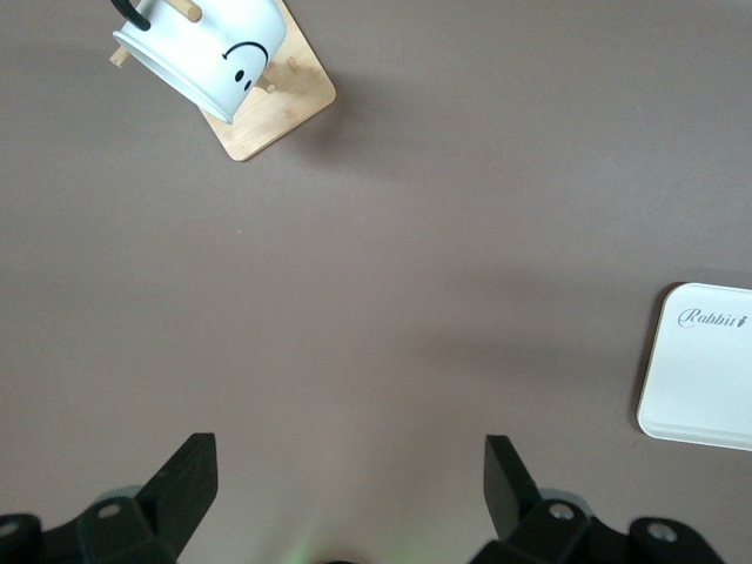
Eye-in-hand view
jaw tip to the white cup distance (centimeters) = 28.0
